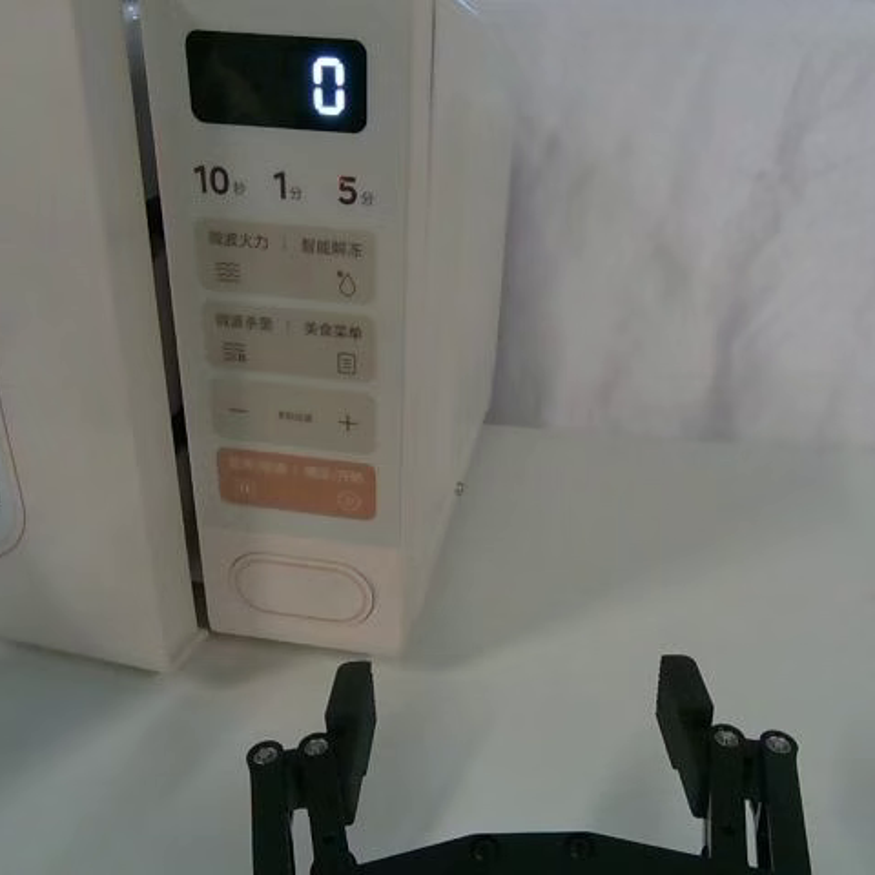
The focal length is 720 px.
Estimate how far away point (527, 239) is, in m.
0.558
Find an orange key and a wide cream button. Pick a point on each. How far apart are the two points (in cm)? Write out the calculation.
Orange key: at (298, 482), depth: about 25.6 cm
Wide cream button: at (303, 587), depth: about 27.7 cm
Gap in the image plane: about 4.2 cm
Depth gap = 27.7 - 25.6 = 2.1 cm
Total distance = sqrt(gap in the image plane^2 + depth gap^2) = sqrt(4.2^2 + 2.1^2) = 4.7 cm
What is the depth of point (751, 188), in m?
0.529
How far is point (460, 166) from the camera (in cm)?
27.4
